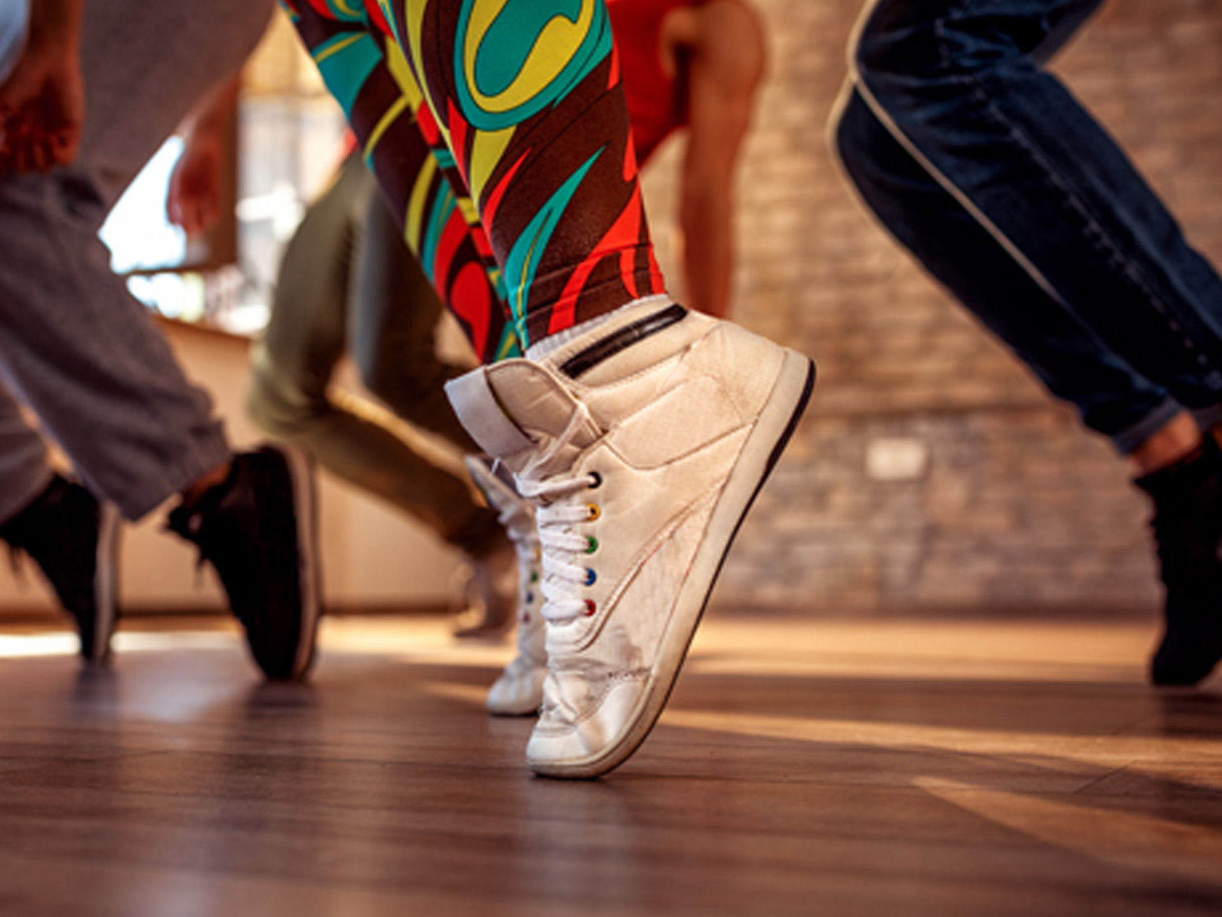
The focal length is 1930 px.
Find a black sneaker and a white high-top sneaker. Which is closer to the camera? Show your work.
Black sneaker: at (1199, 566), depth ≈ 147.1 cm
White high-top sneaker: at (628, 501), depth ≈ 99.0 cm
Depths: 99.0 < 147.1
Closer to the camera: white high-top sneaker
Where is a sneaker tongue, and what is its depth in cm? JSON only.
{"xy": [523, 417], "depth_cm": 97.2}
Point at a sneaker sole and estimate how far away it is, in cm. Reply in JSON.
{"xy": [704, 566], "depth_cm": 99.3}
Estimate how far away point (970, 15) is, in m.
1.366
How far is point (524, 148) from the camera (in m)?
0.999
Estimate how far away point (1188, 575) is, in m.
1.477
